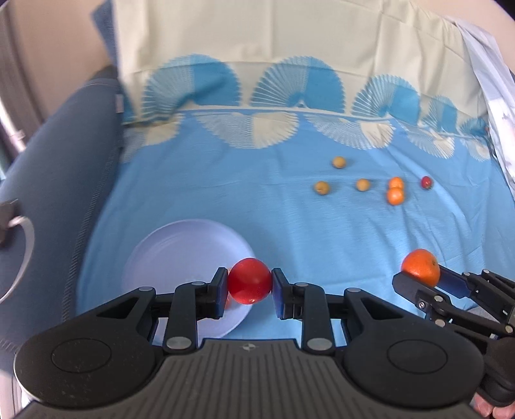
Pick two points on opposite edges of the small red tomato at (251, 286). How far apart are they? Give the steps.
Actual span ≈ 2.7 cm
Edges: (239, 261), (259, 301)
Span in pixels = √((259 − 239)² + (301 − 261)²) = 45 px
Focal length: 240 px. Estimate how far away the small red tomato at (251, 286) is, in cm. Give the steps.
Depth = focal length × actual span ÷ span in pixels = 240 × 2.7 ÷ 45 = 14.4 cm
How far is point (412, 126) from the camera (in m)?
0.59
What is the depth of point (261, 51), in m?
0.49
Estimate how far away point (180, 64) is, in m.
0.48
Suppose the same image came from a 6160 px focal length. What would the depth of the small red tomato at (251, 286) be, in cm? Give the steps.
Depth = focal length × actual span ÷ span in pixels = 6160 × 2.7 ÷ 45 = 369.6 cm
